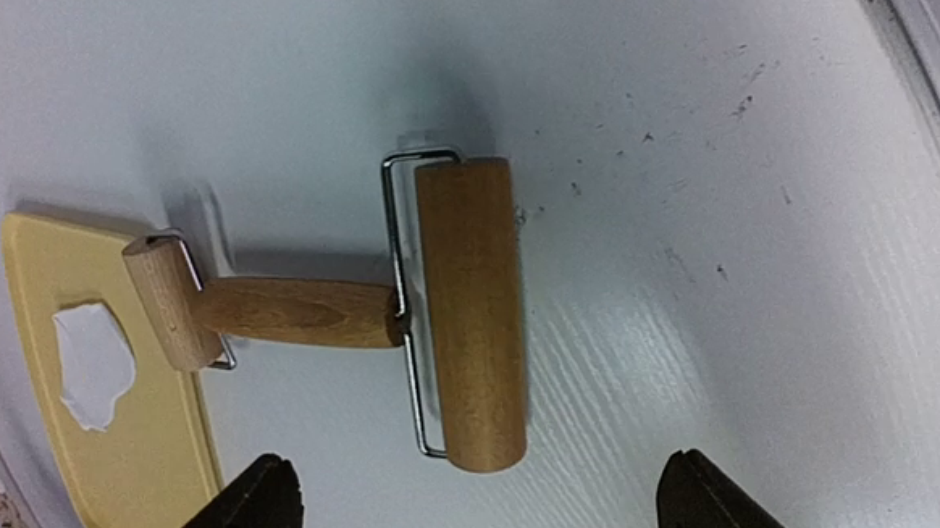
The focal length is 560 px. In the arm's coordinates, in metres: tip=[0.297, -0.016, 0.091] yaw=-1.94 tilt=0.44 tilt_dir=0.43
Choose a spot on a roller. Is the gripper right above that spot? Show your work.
Roller: at (465, 201)
Spot straight below the gripper: (582, 312)
Offset right in the picture ~ -0.030 m
Offset up in the picture ~ 0.041 m
Picture right, in the arm's axes = (cos(yaw), sin(yaw)) = (cos(-1.94), sin(-1.94)) = (-0.361, -0.933)
Picture up, in the arm's axes = (-sin(yaw), cos(yaw)) = (0.933, -0.361)
Move = offset right * picture right + offset up * picture up = -0.030 * (-0.361, -0.933) + 0.041 * (0.933, -0.361) = (0.049, 0.013) m
Goal = tip + move = (0.297, -0.016) + (0.049, 0.013) = (0.346, -0.003) m
Distance to move = sqrt(0.049**2 + 0.013**2) = 0.051 m
Lined up (within 0.02 m)? 0.051 >= 0.02, so no
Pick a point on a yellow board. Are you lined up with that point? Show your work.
Yellow board: at (138, 477)
Spot straight below the gripper: (582, 312)
Offset right in the picture ~ -0.293 m
Offset up in the picture ~ -0.171 m
Picture right, in the arm's axes = (cos(yaw), sin(yaw)) = (cos(-1.94), sin(-1.94)) = (-0.361, -0.933)
Picture up, in the arm's axes = (-sin(yaw), cos(yaw)) = (0.933, -0.361)
Move = offset right * picture right + offset up * picture up = -0.293 * (-0.361, -0.933) + (-0.171) * (0.933, -0.361) = (-0.054, 0.335) m
Goal = tip + move = (0.297, -0.016) + (-0.054, 0.335) = (0.243, 0.319) m
Distance to move = sqrt((-0.054)**2 + 0.335**2) = 0.339 m
Lined up (within 0.02 m)? 0.339 >= 0.02, so no
